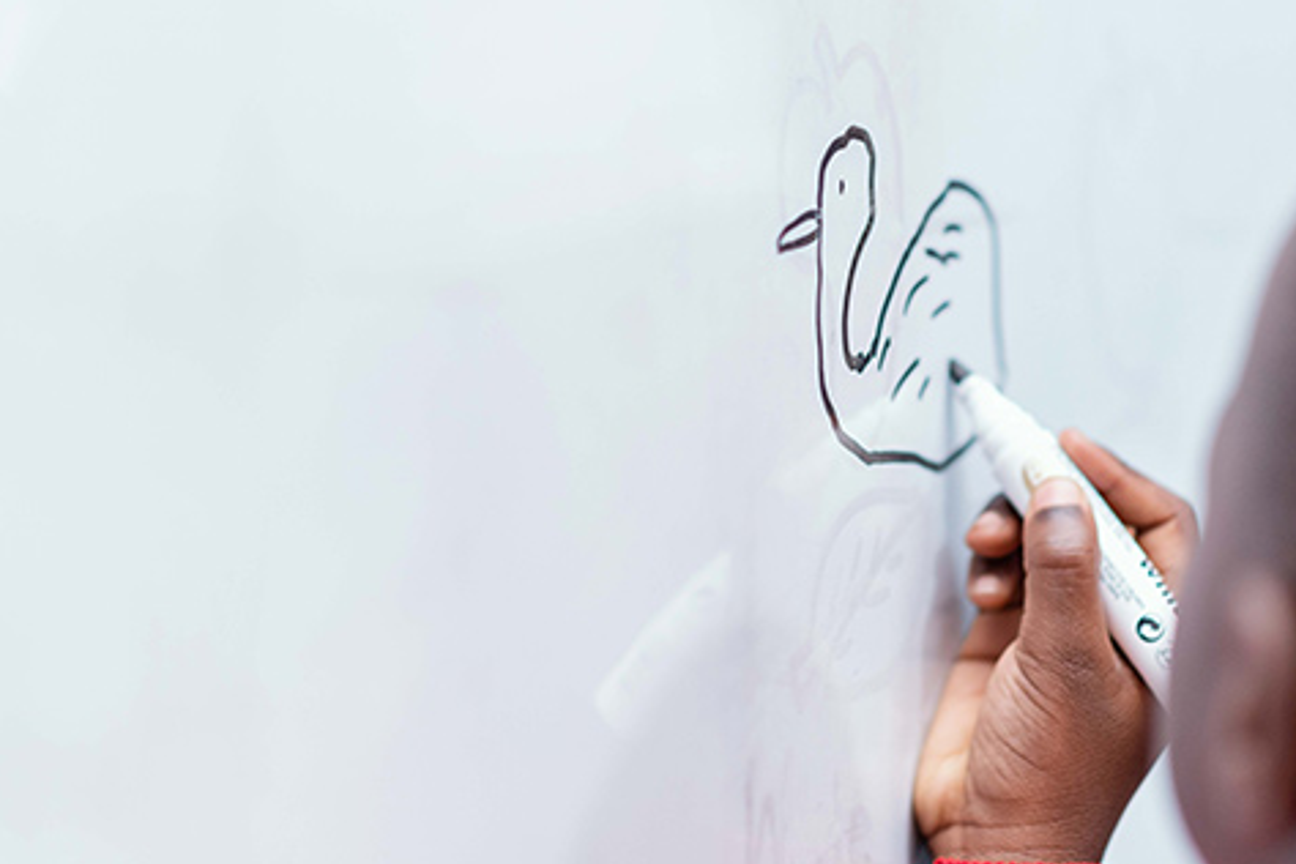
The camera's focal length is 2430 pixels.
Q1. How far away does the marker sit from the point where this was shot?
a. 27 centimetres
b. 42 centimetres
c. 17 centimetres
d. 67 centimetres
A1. d.

